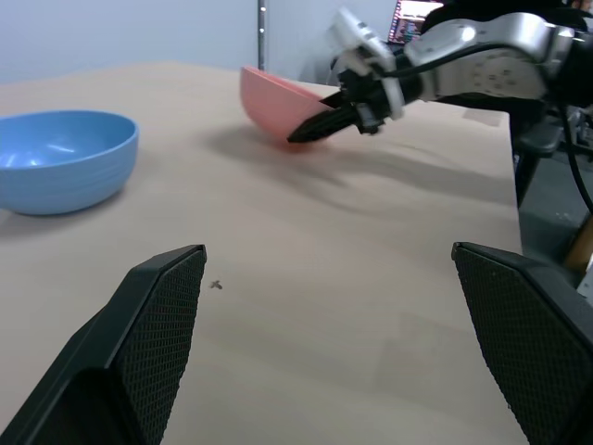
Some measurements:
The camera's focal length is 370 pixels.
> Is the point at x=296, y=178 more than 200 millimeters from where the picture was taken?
yes
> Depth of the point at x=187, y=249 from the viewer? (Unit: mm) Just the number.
95
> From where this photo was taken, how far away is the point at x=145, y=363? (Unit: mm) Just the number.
65
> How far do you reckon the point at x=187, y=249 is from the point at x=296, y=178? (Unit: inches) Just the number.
11.0
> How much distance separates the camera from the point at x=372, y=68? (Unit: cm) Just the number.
33.7
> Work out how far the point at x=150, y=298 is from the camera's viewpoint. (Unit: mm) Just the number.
68
